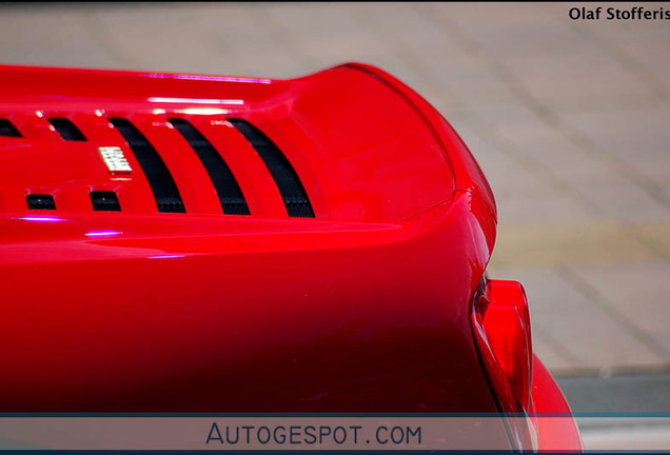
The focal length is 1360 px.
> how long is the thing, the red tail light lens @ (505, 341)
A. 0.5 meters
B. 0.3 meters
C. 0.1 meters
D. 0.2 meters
D
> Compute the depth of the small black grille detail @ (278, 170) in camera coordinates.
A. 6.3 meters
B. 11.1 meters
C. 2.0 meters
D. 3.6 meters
C
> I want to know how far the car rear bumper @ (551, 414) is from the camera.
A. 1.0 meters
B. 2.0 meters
B
